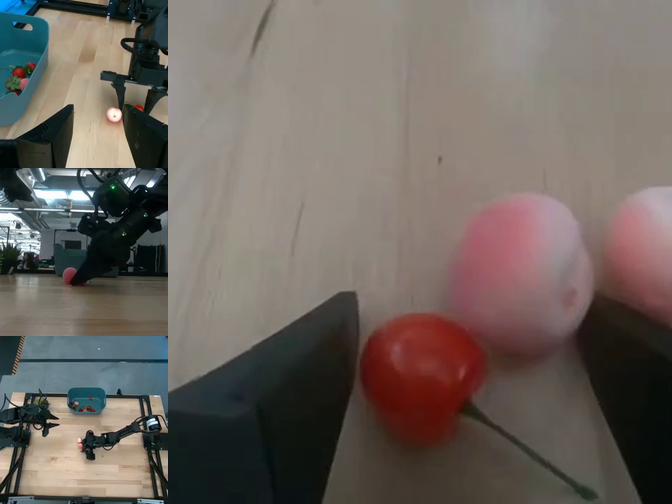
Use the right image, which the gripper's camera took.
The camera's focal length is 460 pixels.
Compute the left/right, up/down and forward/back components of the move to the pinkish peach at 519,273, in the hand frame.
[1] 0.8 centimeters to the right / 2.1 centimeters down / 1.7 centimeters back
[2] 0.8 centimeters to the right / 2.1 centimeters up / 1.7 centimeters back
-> 2
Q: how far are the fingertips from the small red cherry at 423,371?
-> 2.7 centimeters
